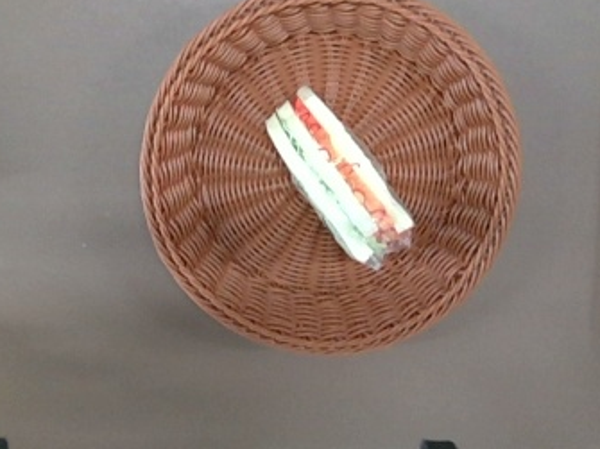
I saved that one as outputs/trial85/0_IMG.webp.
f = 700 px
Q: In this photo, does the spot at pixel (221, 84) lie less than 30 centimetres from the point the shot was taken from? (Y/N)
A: N
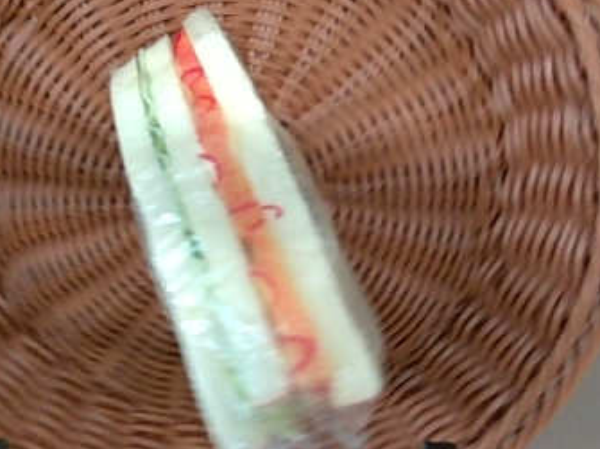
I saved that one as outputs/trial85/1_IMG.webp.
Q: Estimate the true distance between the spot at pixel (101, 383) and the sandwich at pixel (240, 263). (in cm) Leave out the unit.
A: 14.0
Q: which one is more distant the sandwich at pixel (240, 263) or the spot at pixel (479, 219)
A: spot at pixel (479, 219)
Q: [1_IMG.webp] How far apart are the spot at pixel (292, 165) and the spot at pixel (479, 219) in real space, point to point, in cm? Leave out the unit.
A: 9.3
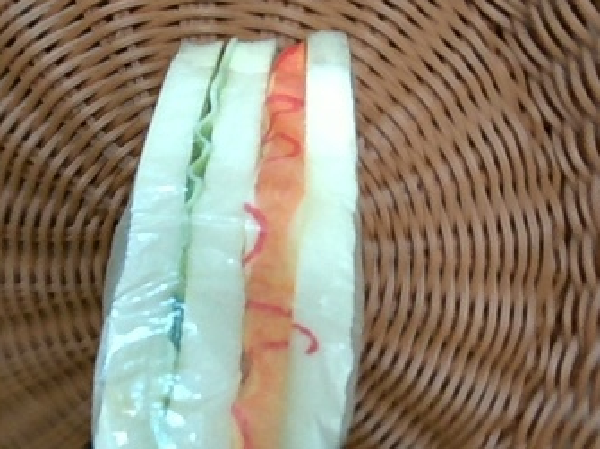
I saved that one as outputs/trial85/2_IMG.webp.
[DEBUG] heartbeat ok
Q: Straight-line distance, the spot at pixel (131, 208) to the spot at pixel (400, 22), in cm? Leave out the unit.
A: 10.8
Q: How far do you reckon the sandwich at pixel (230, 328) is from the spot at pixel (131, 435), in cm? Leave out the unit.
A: 2.8
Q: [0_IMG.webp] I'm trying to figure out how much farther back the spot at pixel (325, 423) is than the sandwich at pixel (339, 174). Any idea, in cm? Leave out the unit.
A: 14.2
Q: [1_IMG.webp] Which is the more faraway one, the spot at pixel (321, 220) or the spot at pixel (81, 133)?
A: spot at pixel (81, 133)
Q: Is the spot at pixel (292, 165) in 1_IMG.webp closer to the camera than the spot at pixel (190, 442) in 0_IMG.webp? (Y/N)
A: Y
